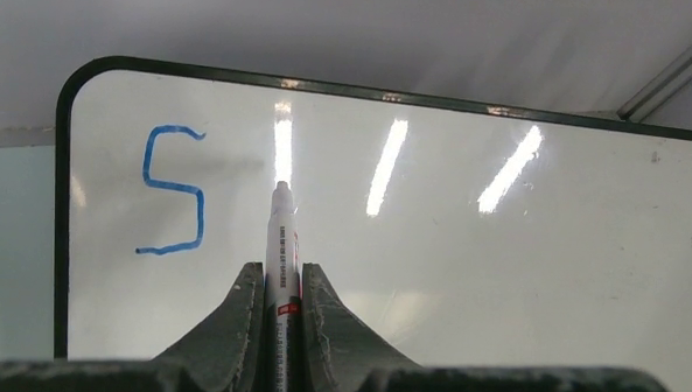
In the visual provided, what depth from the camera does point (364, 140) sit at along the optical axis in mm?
238

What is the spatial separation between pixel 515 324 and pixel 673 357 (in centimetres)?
11.4

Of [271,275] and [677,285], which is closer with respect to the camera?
[271,275]

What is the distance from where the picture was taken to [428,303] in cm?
26.4

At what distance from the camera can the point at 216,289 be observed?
0.232m

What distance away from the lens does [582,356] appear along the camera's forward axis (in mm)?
299

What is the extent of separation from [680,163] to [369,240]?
0.181 m

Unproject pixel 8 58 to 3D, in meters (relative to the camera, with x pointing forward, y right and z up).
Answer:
(0.372, -0.266, 0.109)

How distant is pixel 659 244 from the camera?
29.9cm

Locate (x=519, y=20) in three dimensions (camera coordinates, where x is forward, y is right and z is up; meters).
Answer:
(0.560, 0.182, 0.186)

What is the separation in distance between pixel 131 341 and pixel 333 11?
1.113 ft

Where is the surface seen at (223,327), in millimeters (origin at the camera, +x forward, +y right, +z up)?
(92, -23, -25)

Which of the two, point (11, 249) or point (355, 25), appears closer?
point (11, 249)

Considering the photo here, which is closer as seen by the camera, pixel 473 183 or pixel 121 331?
pixel 121 331

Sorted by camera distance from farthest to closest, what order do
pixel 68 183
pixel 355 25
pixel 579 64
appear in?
pixel 579 64 → pixel 355 25 → pixel 68 183

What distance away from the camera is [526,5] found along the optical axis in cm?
54.2

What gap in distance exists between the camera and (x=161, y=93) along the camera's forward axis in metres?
0.209

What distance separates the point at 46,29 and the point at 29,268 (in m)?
0.184

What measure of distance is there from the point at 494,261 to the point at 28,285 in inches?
12.84

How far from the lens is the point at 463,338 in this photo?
10.78 inches

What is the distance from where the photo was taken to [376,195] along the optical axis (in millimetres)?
245

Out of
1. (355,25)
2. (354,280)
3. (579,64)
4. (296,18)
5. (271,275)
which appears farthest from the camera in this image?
(579,64)

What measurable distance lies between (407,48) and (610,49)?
300 millimetres
